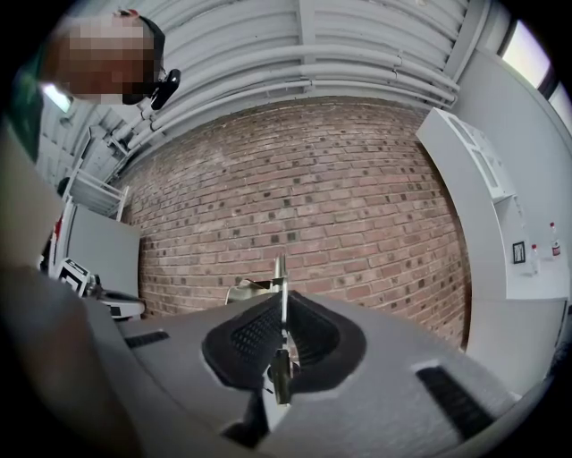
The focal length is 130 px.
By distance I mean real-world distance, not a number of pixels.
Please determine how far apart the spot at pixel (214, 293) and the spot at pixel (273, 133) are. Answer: 1055 mm
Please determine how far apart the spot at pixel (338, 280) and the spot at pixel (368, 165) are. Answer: 662 mm
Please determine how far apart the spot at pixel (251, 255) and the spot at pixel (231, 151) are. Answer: 731 mm
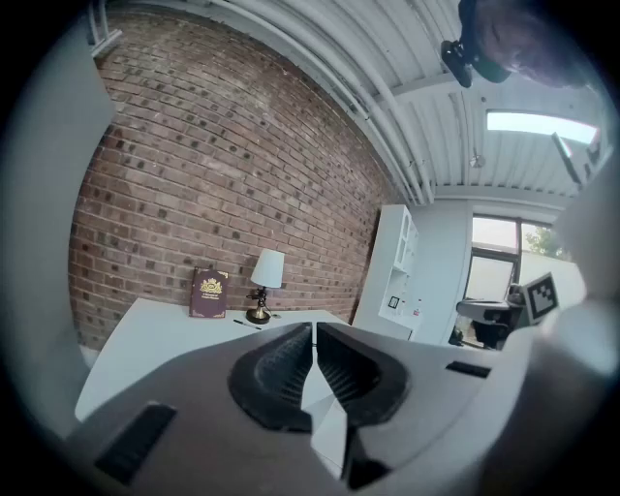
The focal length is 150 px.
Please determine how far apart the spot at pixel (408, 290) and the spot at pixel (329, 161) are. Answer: 2221 mm
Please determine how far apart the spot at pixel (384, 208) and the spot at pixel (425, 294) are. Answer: 1568 mm
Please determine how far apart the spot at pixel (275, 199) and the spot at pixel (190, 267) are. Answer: 578 mm
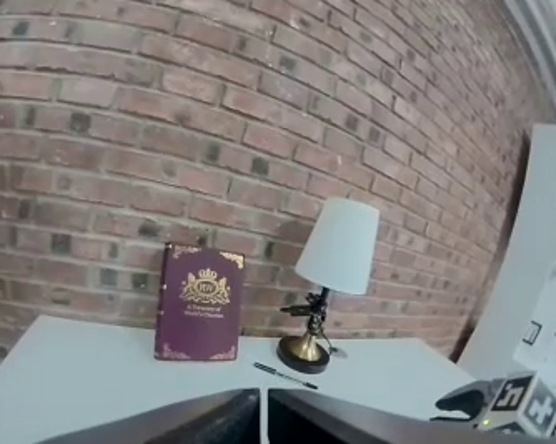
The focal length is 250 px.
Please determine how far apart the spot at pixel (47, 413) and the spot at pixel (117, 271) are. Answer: 295 mm
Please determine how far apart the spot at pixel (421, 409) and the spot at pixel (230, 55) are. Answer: 875 mm
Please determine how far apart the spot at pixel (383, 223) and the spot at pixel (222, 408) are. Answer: 723 mm
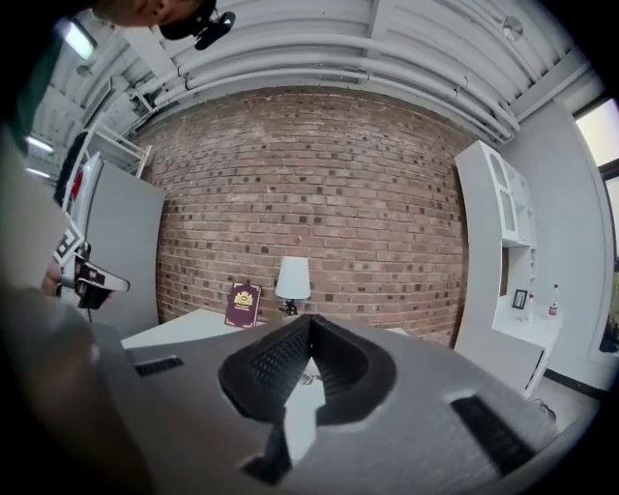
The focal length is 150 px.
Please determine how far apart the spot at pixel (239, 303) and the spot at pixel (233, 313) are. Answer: 61 mm
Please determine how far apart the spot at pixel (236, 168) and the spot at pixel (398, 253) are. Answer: 1118 mm
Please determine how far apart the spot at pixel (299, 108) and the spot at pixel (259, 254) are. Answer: 1085 mm
